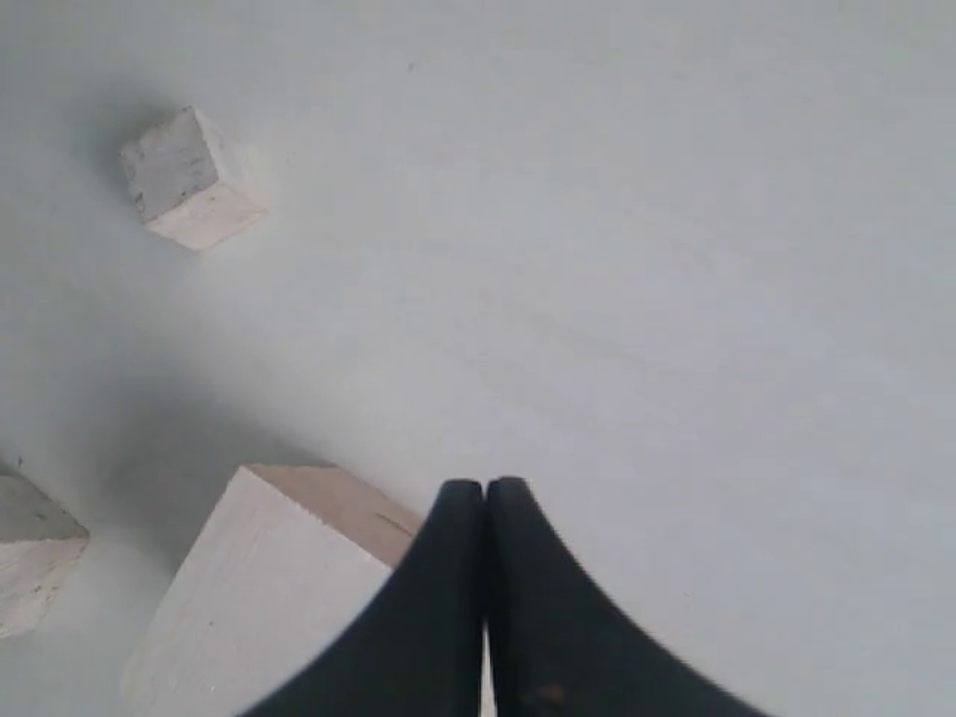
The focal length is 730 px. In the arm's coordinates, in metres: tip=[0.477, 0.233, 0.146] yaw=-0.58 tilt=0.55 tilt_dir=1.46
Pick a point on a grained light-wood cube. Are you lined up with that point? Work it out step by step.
Grained light-wood cube: pixel (41, 538)
Going straight down, the gripper lands at: (589, 473)
Offset right in the image ≈ -0.225 m
Offset up in the image ≈ -0.032 m
Image right, in the arm's axes = (cos(yaw), sin(yaw)) = (cos(-0.58), sin(-0.58)) = (0.836, -0.548)
Image up, in the arm's axes = (-sin(yaw), cos(yaw)) = (0.548, 0.836)
Move = offset right × image right + offset up × image up = -0.225 × (0.836, -0.548) + (-0.032) × (0.548, 0.836) = (-0.206, 0.097) m
Target = tip + move = (0.477, 0.233) + (-0.206, 0.097) = (0.271, 0.330) m
Distance to move = √((-0.206)² + 0.097²) = 0.228 m
Lined up (within 0.02 m)? 0.228 ≥ 0.02, so no
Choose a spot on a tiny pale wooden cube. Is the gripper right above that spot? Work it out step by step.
Tiny pale wooden cube: pixel (187, 175)
Going straight down, the gripper lands at: (589, 473)
Offset right in the image ≈ -0.165 m
Offset up in the image ≈ 0.120 m
Image right, in the arm's axes = (cos(yaw), sin(yaw)) = (cos(-0.58), sin(-0.58)) = (0.836, -0.548)
Image up, in the arm's axes = (-sin(yaw), cos(yaw)) = (0.548, 0.836)
Move = offset right × image right + offset up × image up = -0.165 × (0.836, -0.548) + 0.120 × (0.548, 0.836) = (-0.072, 0.191) m
Target = tip + move = (0.477, 0.233) + (-0.072, 0.191) = (0.405, 0.424) m
Distance to move = √((-0.072)² + 0.191²) = 0.204 m
Lined up (within 0.02 m)? 0.204 ≥ 0.02, so no
